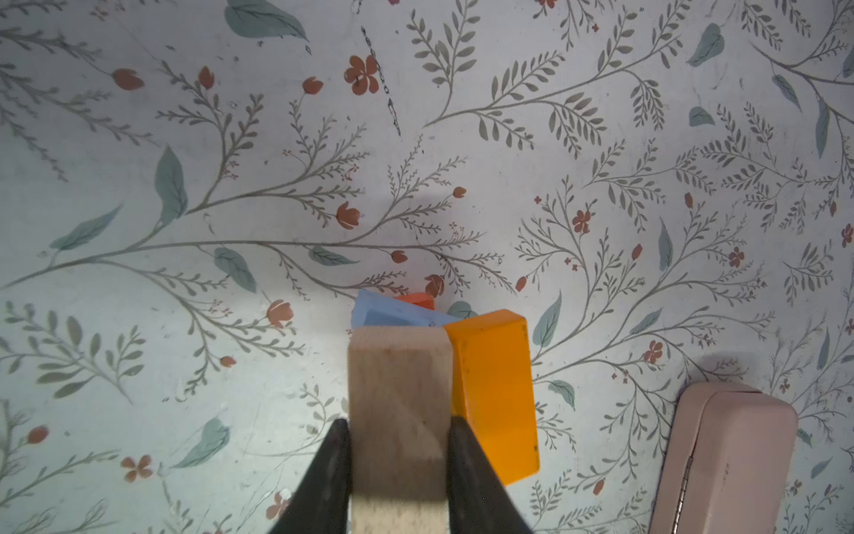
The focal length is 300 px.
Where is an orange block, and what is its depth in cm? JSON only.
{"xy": [493, 382], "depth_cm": 10.6}
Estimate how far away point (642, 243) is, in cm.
19.0
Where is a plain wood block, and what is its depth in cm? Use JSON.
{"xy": [398, 358], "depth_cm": 8.4}
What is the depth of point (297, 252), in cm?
14.0
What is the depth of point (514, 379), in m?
0.108
